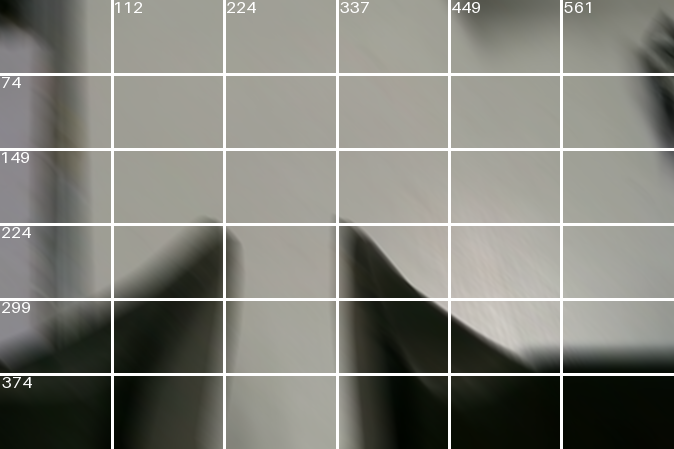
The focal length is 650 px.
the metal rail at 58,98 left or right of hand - left
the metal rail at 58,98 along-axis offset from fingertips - 238 millimeters
